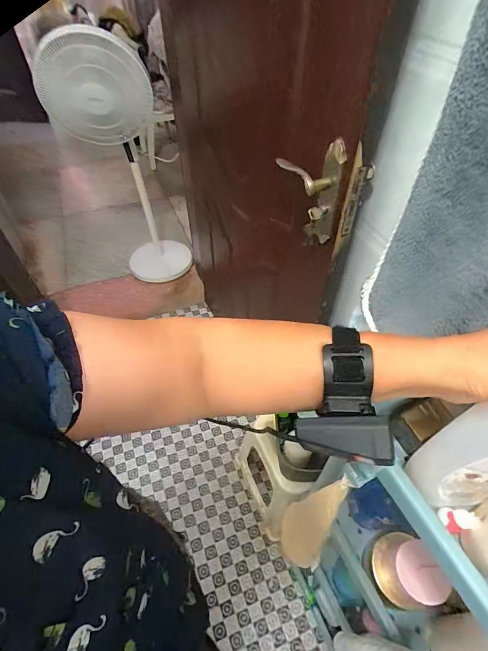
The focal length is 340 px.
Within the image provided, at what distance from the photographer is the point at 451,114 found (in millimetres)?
321

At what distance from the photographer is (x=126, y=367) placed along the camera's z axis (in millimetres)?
222

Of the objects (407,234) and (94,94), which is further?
(94,94)

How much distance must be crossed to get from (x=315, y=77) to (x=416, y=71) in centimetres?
23.6

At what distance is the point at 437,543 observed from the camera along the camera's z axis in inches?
11.94

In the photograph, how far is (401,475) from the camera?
32.3 cm

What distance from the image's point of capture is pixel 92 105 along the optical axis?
124.5 cm

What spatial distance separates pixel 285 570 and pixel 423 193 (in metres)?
1.121

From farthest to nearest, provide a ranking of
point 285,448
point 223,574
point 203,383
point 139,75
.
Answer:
point 139,75 → point 285,448 → point 223,574 → point 203,383

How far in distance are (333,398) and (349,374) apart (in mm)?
26

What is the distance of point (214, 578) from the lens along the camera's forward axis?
14.08 inches

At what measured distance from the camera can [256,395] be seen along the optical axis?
26.2 centimetres

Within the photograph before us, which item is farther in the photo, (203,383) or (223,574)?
(223,574)

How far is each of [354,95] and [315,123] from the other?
2.44 inches

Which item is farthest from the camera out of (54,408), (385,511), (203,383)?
(385,511)

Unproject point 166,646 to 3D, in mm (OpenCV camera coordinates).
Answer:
(-72, 298, 316)

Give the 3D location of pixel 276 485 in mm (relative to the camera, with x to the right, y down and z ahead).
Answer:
(87, 423, 899)

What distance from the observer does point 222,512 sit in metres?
0.402

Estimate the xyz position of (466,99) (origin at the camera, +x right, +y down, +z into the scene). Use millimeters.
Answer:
(199, -202, 303)

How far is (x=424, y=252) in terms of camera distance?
14.89 inches

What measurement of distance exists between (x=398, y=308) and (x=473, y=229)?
129mm

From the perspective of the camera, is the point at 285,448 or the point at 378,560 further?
the point at 285,448

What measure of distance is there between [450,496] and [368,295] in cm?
25.8
